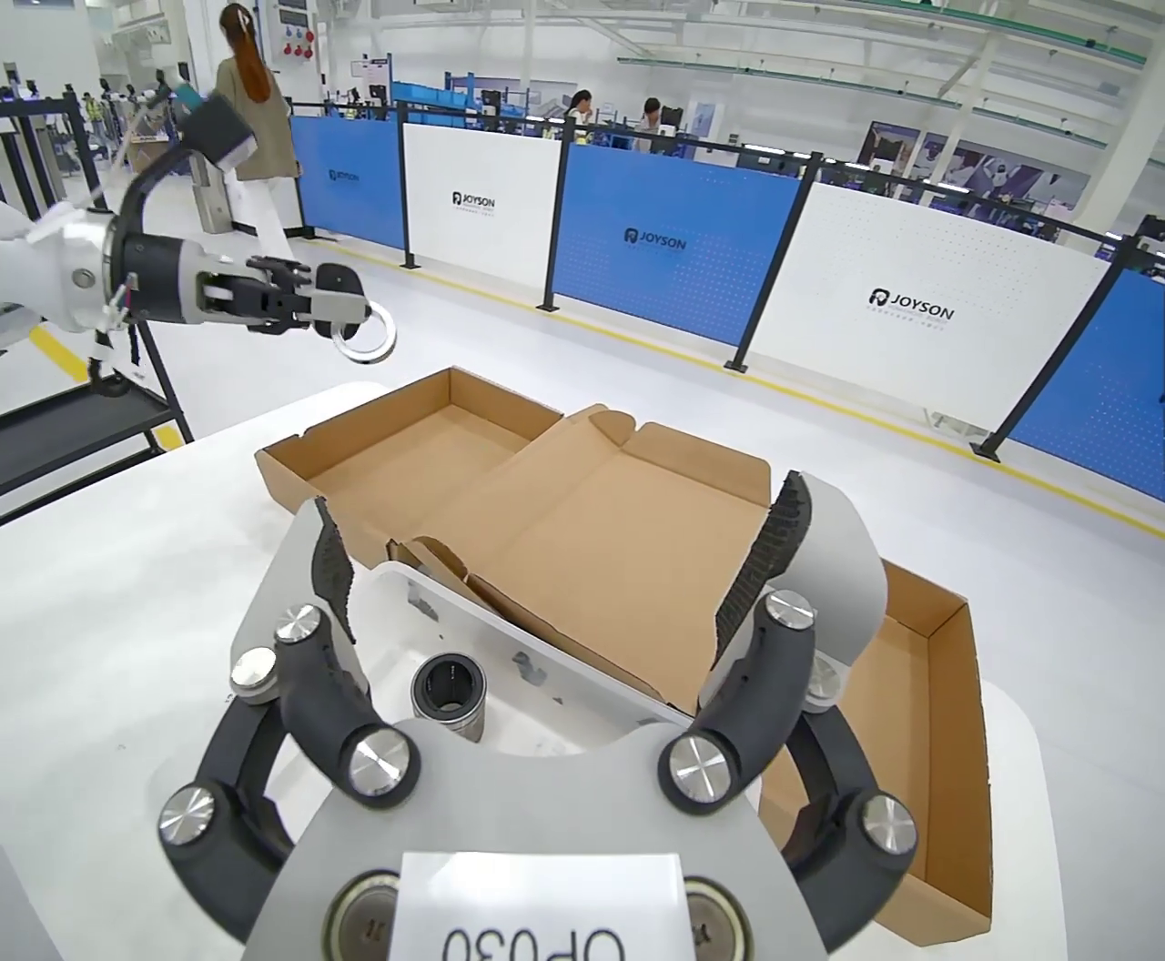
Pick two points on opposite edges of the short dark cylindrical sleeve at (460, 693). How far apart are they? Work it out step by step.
Physical size ≈ 5.4 cm
Opposite edges: (416, 673), (484, 705)
Size in the image = sqrt((484 - 416)^2 + (705 - 673)^2) = 75 px
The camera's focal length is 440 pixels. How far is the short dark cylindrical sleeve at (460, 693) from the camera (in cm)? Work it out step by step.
Depth = focal length * physical size / size in the image = 440 * 5.4 / 75 = 31.7 cm
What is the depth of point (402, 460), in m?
0.599
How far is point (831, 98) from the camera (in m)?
3.275
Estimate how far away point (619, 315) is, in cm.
313.3
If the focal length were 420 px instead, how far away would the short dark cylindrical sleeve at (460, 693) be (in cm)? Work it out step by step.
Depth = focal length * physical size / size in the image = 420 * 5.4 / 75 = 30.2 cm
